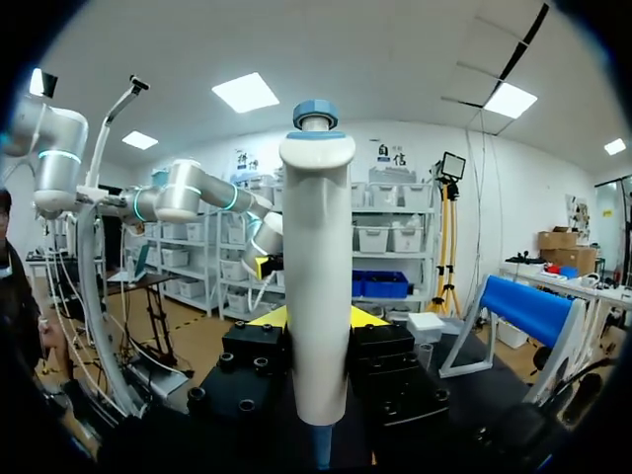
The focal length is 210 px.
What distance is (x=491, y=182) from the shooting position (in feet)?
6.77

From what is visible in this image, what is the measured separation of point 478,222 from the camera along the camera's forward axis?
6.850ft

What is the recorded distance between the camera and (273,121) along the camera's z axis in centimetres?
257.5

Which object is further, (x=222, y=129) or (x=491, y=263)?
(x=222, y=129)

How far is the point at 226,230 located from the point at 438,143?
119.40 inches

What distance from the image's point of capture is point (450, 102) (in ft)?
5.59

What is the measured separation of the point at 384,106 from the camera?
82.28 inches

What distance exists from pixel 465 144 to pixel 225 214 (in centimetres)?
341.8

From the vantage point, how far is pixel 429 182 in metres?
1.78

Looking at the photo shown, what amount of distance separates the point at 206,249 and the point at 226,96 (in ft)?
5.94

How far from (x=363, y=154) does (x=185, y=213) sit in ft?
7.70

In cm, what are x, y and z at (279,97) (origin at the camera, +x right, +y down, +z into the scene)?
(-46.3, -153.7, 201.2)

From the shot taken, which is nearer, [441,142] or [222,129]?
[441,142]

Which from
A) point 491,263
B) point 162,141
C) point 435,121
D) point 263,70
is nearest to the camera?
point 263,70

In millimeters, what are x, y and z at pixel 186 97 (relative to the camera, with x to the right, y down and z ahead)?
(-1583, -1578, 1696)

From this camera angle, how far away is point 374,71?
1.51 metres

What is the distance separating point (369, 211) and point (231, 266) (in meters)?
1.59

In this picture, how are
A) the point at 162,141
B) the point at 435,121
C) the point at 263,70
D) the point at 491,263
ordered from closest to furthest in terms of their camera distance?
the point at 263,70, the point at 491,263, the point at 435,121, the point at 162,141

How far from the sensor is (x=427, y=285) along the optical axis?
6.583 ft

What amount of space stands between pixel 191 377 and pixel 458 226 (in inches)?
122.21

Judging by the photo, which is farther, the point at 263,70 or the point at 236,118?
the point at 236,118

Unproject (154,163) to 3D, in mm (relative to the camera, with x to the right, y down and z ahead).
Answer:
(-3745, -1525, 3418)

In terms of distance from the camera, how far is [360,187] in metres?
1.91
